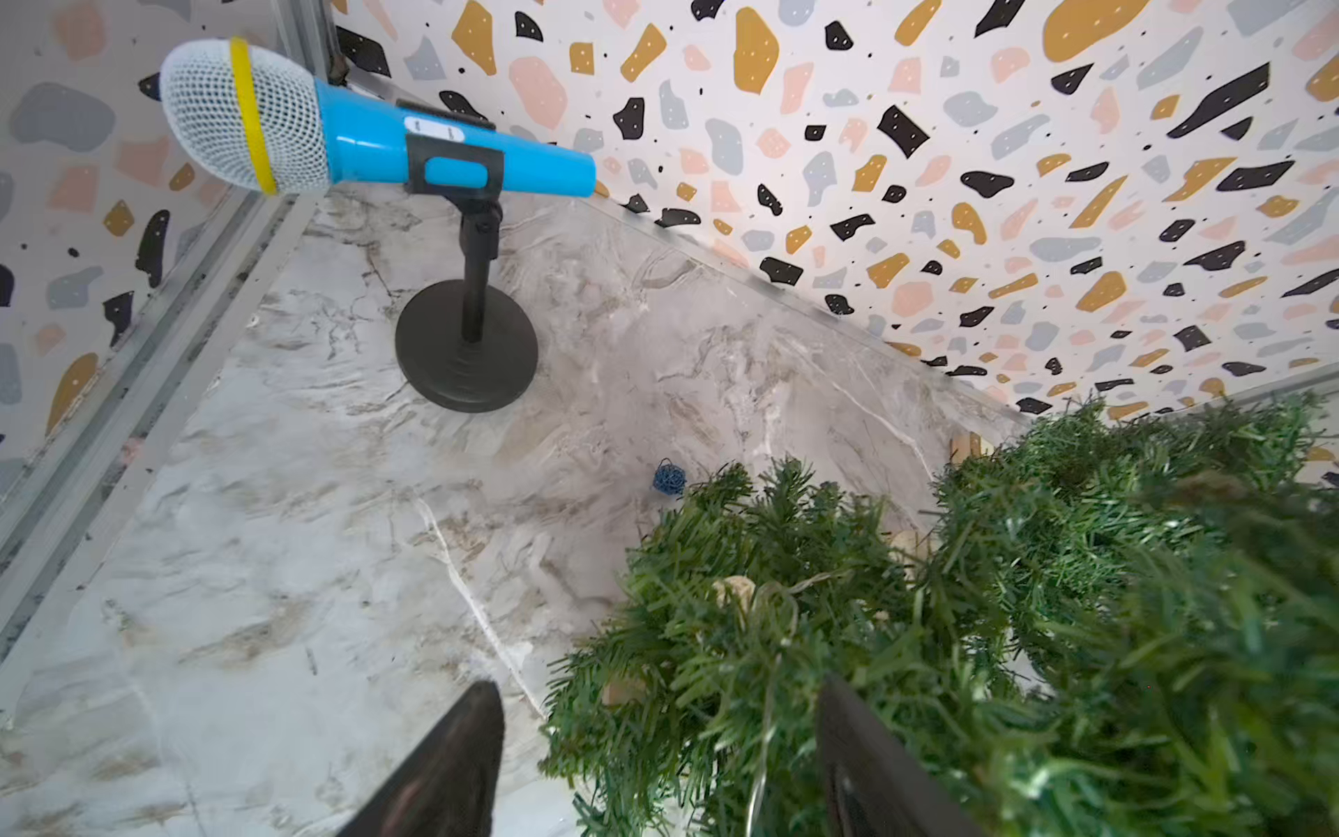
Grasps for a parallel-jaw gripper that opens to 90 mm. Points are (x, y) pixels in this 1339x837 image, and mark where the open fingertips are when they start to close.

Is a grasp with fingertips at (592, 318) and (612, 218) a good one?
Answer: No

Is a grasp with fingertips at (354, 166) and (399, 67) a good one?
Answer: No

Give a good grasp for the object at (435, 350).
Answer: [[344, 235], [400, 96]]

